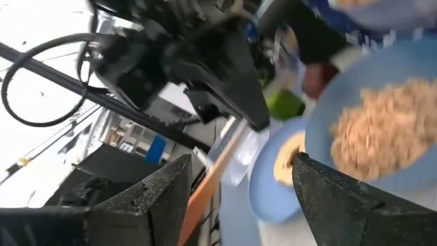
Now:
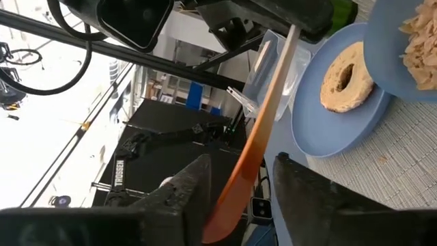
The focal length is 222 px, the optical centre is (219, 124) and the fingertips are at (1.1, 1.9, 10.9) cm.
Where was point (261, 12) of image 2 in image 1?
[228, 107]
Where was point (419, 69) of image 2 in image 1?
[340, 160]
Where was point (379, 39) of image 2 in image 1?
[315, 133]
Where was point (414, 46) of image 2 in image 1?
[336, 143]
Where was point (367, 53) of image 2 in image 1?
[306, 142]
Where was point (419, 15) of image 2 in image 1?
[340, 122]
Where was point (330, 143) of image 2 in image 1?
[277, 211]
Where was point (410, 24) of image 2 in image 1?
[335, 127]
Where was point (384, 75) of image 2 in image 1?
[319, 158]
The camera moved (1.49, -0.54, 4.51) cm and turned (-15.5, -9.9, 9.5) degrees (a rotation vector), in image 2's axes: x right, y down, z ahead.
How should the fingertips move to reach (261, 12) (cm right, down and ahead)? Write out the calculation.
In image 1: (228, 107)
Lens distortion: small
With the camera's turn undone = (228, 107) rotated by (15.5, 9.9, -9.5) degrees = (260, 38)
Shift in y = 38 - 12 = 26 px
Pixels from centre = 38 - 124 = -86 px
Depth = (focal length * move down - pixels from centre * move ahead) / shift = (222 * (-0.54) - (-86) * 4.51) / 26 = (-119.88 - (-387.86)) / 26 = 267.98 / 26 = 10.3 cm
Right of the camera = (x - centre x) * depth / focal length = (261 - 219) * 10.3 / 222 = 1.9 cm
Down from the camera = (y - centre y) * depth / focal length = (12 - 124) * 10.3 / 222 = -5.2 cm
Offset = (right, down, depth) - fingertips = (1.9, -5.2, 10.3) - (1.1, 1.9, 10.9) = (0.8, -7.1, -0.6) cm
Between the fingers? no
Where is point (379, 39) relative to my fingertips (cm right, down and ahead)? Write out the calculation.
In image 1: (315, 133)
Lens distortion: small, but the point shifts too little to triangulate reliably
Depth: about 21.5 cm
Right of the camera: about 15.7 cm
Down from the camera: about -8.3 cm
Offset = (right, down, depth) - fingertips = (15.7, -8.3, 21.5) - (1.1, 1.9, 10.9) = (14.6, -10.2, 10.6) cm
Between the fingers? no
